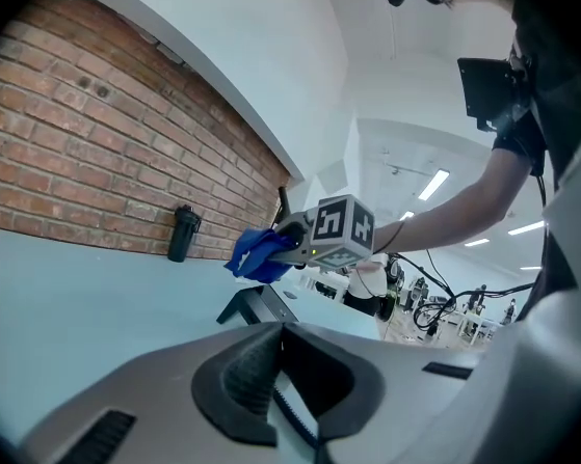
What distance separates the spot at (255,320) from the camera (centimetres)?
25.0
Say the depth of the spot at (225,126). [centimetres]
59.0
Given the spot at (278,311) and the spot at (152,214), return the one closer to the camera.
spot at (278,311)
Which is farther away in this picture, the spot at (165,245) or the spot at (325,217)?
spot at (165,245)
Find the distance between the spot at (255,320) and the spot at (225,126). [centimetres]
74.6
If I'm looking through this camera, how far away is the spot at (291,296) (centimetres)?
64.1
